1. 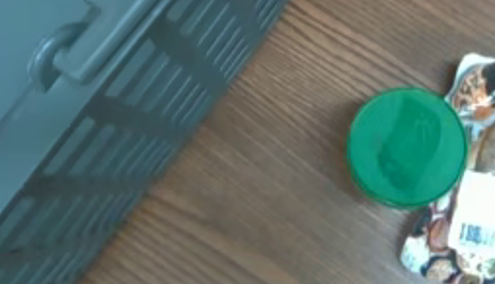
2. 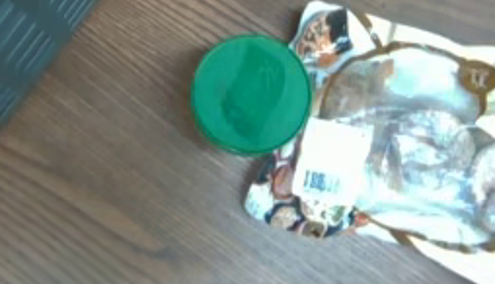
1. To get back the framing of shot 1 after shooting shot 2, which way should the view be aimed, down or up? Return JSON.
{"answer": "up"}
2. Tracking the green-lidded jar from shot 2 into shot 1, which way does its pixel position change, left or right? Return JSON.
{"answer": "right"}
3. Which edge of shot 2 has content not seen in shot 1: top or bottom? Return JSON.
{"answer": "bottom"}
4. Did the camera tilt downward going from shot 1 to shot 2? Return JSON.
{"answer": "yes"}
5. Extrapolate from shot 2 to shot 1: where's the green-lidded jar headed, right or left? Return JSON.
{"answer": "right"}
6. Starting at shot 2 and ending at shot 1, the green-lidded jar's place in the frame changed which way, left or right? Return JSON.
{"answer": "right"}
